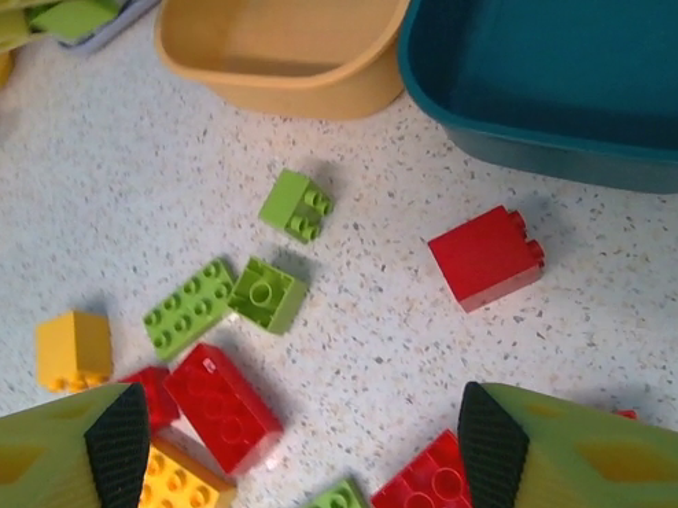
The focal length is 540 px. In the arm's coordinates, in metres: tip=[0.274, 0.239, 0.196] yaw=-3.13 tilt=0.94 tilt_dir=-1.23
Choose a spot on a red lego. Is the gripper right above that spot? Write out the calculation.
Red lego: at (487, 260)
Going straight down, the gripper lands at: (462, 430)
Error right in the image ≈ 0.025 m
Error up in the image ≈ 0.069 m
Image right, in the arm's axes = (cos(yaw), sin(yaw)) = (cos(-3.13), sin(-3.13)) = (-1.000, -0.012)
Image up, in the arm's axes = (-sin(yaw), cos(yaw)) = (0.012, -1.000)
Move = error right × image right + error up × image up = 0.025 × (-1.000, -0.012) + 0.069 × (0.012, -1.000) = (-0.024, -0.069) m
Goal = tip + move = (0.274, 0.239) + (-0.024, -0.069) = (0.250, 0.170) m
Length of the move = √((-0.024)² + (-0.069)²) = 0.073 m
Lined up (within 0.02 m)? 0.073 ≥ 0.02, so no
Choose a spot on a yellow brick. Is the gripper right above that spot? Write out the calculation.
Yellow brick: at (76, 363)
Going straight down, the gripper lands at: (462, 430)
Error right in the image ≈ -0.212 m
Error up in the image ≈ 0.038 m
Image right, in the arm's axes = (cos(yaw), sin(yaw)) = (cos(-3.13), sin(-3.13)) = (-1.000, -0.012)
Image up, in the arm's axes = (-sin(yaw), cos(yaw)) = (0.012, -1.000)
Move = error right × image right + error up × image up = -0.212 × (-1.000, -0.012) + 0.038 × (0.012, -1.000) = (0.212, -0.035) m
Goal = tip + move = (0.274, 0.239) + (0.212, -0.035) = (0.486, 0.204) m
Length of the move = √(0.212² + (-0.035)²) = 0.215 m
Lined up (within 0.02 m)? 0.215 ≥ 0.02, so no
